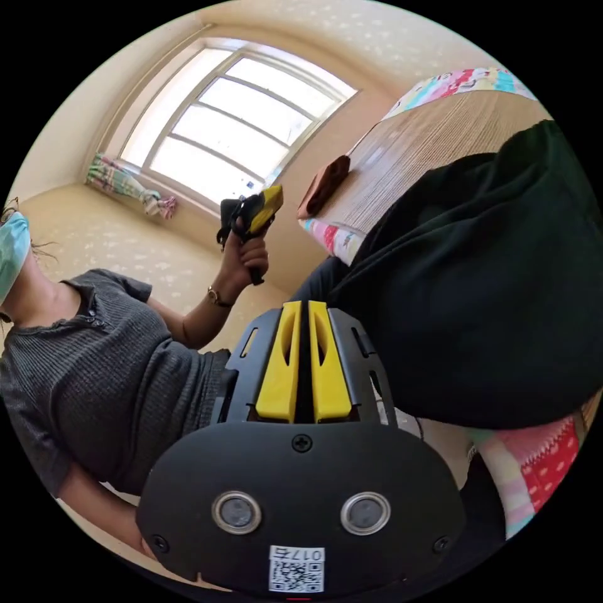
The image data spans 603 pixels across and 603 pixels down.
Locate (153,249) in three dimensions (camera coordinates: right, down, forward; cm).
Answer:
(-114.2, -45.7, 104.2)

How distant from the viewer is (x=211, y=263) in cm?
143.0

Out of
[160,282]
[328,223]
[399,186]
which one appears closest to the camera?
[399,186]

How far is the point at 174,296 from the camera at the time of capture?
0.96 m

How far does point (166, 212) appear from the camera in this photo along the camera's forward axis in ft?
3.77

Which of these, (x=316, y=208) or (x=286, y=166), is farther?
(x=286, y=166)

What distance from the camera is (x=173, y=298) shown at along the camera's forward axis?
949 millimetres

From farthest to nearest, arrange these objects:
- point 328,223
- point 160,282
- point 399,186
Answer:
1. point 160,282
2. point 328,223
3. point 399,186

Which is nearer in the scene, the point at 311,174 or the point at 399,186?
the point at 399,186

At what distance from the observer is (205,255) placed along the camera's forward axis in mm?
1433

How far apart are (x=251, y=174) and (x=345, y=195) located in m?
1.20

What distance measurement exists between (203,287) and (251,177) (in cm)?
105.2

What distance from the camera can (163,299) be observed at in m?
0.89

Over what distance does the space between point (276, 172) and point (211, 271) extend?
3.304ft

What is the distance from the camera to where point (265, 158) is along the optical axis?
3.961 ft

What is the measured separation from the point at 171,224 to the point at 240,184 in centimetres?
75.1

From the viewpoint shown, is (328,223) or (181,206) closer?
(328,223)

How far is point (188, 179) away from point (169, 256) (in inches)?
32.56

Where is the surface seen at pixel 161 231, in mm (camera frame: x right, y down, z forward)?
(-1262, -701, 1216)

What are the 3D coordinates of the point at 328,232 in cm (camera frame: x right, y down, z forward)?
(8.7, -23.2, 50.2)

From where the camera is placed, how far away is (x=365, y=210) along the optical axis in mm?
401

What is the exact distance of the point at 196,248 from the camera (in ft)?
4.62

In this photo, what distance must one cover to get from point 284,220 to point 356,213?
1.14 meters
